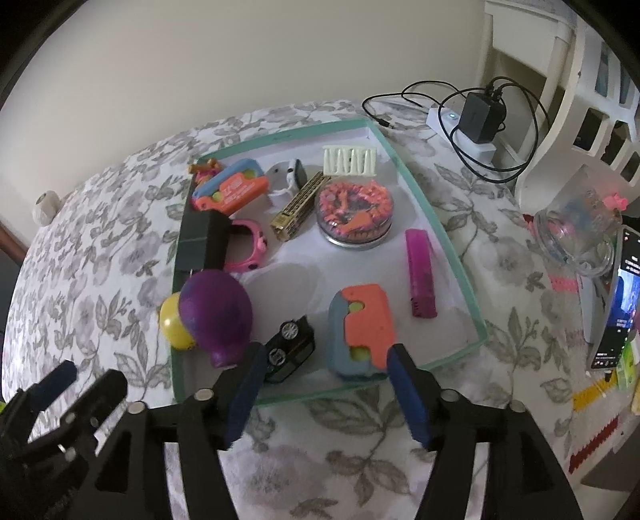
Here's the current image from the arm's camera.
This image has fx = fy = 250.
**Question:** Viewing this image upside down (turned, not mirrored), which side of the blue-and-orange block toy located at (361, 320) is the yellow ball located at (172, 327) on, right or left?
**Answer:** Right.

**Question:** Coming at the blue-and-orange block toy from the same side as the pink watch: is that the left or right in the camera image?
**Answer:** Left.

